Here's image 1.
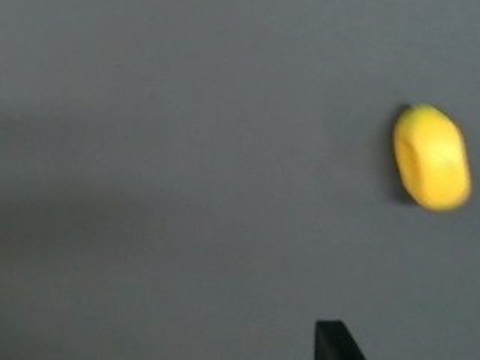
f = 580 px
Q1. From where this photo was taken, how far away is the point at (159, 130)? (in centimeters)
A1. 47.7 centimeters

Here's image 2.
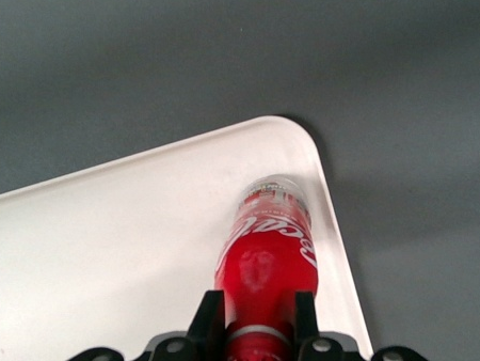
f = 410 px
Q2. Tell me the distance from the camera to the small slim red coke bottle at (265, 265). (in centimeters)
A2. 18.3 centimeters

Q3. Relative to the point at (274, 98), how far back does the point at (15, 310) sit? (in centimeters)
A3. 6.0 centimeters

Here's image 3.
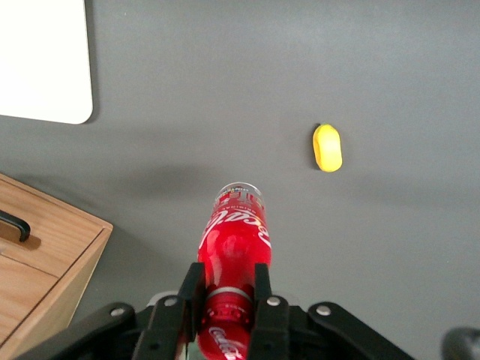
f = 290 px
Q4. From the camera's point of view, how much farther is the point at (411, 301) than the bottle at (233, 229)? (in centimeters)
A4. 51.1 centimeters

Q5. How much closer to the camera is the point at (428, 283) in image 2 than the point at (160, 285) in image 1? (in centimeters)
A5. 22.7 centimeters

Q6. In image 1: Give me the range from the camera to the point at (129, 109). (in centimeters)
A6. 46.7 centimeters

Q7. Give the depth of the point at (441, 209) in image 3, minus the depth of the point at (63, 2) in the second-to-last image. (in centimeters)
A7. 29.6 centimeters

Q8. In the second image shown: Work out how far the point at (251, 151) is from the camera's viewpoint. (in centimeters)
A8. 30.1 centimeters

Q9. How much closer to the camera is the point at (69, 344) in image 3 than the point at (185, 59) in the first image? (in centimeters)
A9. 37.2 centimeters

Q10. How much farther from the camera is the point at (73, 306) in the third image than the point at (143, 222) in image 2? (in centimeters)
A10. 27.5 centimeters

